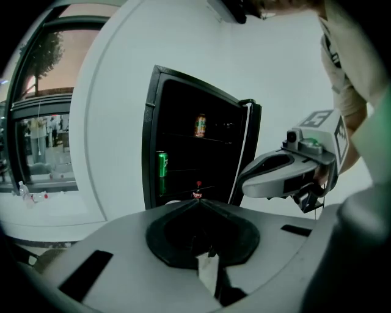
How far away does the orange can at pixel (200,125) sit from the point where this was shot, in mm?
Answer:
423 mm
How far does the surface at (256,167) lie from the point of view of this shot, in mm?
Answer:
115 mm
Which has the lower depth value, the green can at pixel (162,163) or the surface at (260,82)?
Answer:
the green can at pixel (162,163)
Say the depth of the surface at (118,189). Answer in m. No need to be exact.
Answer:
0.44 m
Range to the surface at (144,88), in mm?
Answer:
421 mm
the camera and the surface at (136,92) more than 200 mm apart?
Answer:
yes
